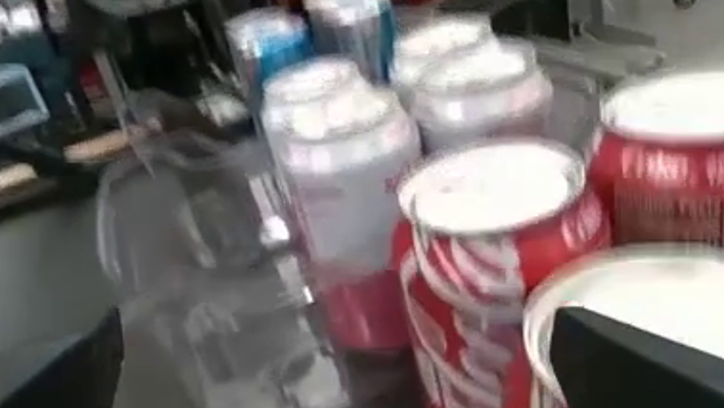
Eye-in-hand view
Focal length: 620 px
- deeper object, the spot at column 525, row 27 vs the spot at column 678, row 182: The spot at column 525, row 27
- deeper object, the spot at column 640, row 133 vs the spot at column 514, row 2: The spot at column 514, row 2
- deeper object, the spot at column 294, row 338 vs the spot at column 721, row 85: The spot at column 294, row 338
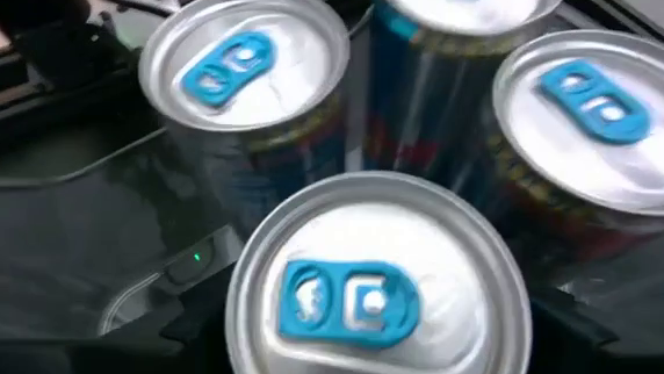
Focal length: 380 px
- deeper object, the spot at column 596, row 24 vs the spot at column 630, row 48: The spot at column 596, row 24
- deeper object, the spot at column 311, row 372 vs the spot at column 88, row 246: The spot at column 88, row 246
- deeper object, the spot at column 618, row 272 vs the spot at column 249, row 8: The spot at column 618, row 272
